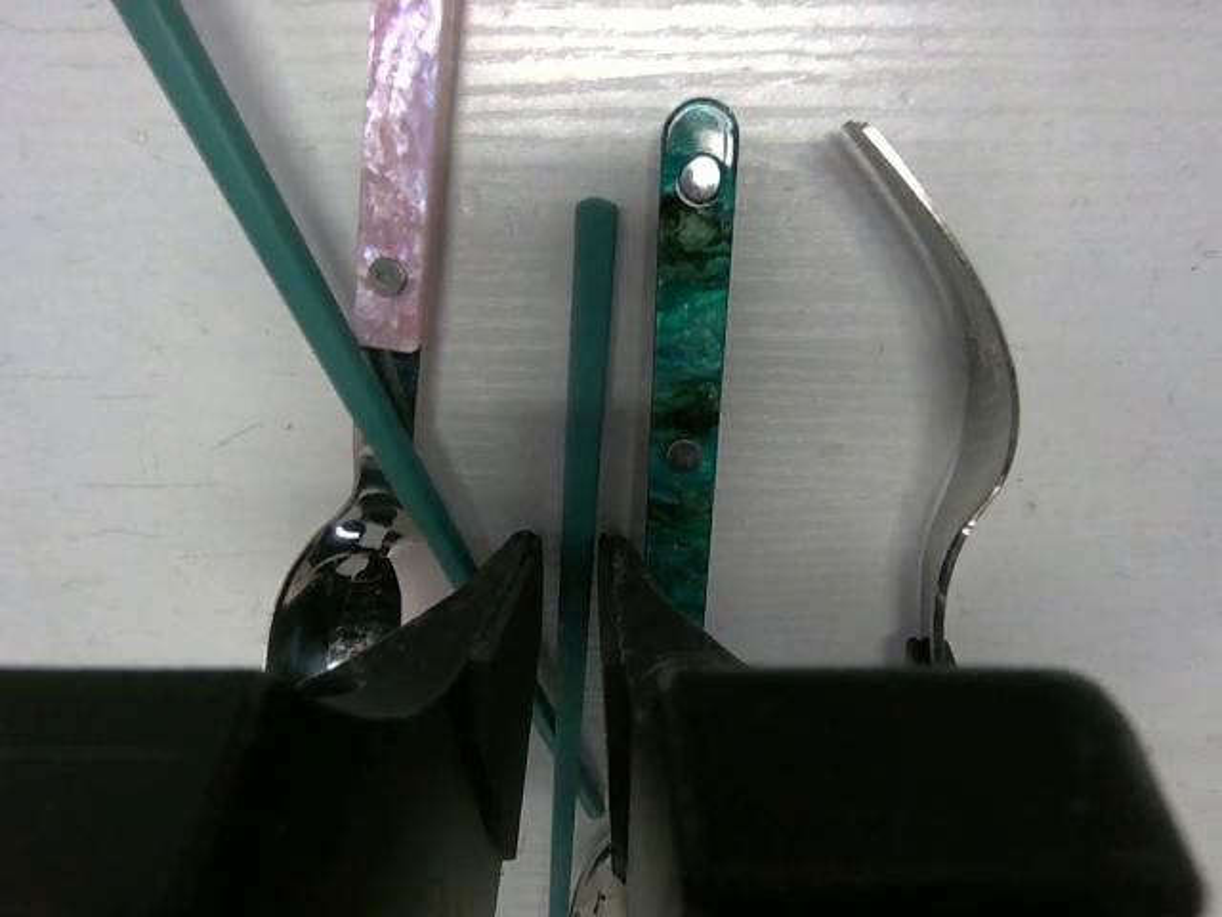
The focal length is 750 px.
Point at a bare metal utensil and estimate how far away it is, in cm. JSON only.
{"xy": [990, 402], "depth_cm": 13.5}
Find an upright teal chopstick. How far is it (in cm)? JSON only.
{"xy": [583, 421], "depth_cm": 13.6}
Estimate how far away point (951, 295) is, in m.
0.128
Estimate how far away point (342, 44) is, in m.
0.118
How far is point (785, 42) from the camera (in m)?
0.115
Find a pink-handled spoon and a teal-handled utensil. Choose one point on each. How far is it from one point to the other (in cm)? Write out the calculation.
Pink-handled spoon: pixel (405, 172), depth ≈ 11.8 cm
Teal-handled utensil: pixel (688, 363), depth ≈ 12.8 cm
Difference in the image plane ≈ 5.4 cm
Depth difference = 12.8 − 11.8 = 1.0 cm
Total distance = √(difference in the image plane² + depth difference²) = √(5.4² + 1.0²) = 5.5 cm
